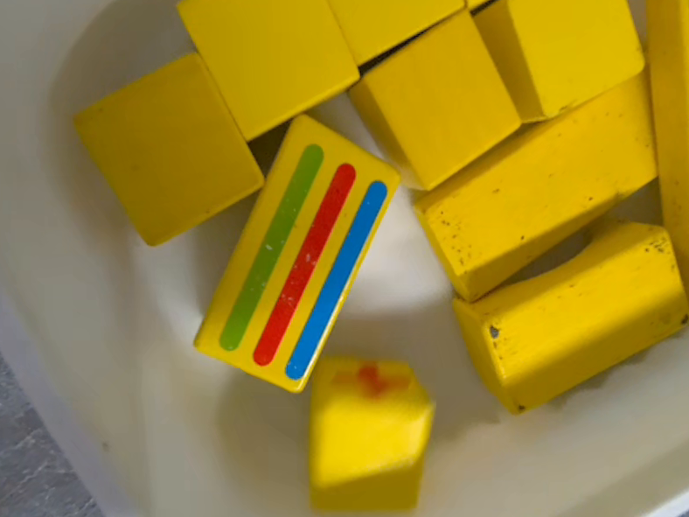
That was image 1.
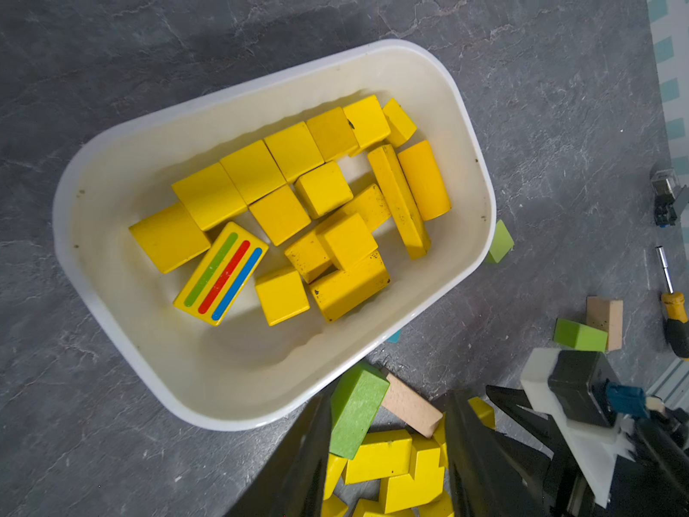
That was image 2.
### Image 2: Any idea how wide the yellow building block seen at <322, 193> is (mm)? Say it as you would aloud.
thirty-three millimetres

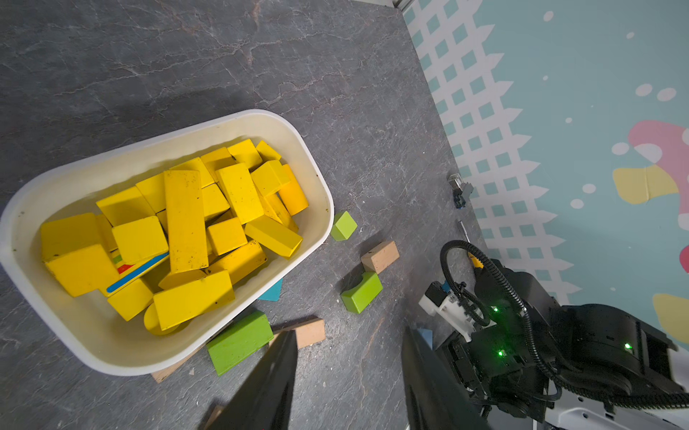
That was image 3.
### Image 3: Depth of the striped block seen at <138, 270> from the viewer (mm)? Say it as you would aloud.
two hundred fifteen millimetres

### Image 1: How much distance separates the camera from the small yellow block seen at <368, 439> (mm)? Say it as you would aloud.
one hundred forty-eight millimetres

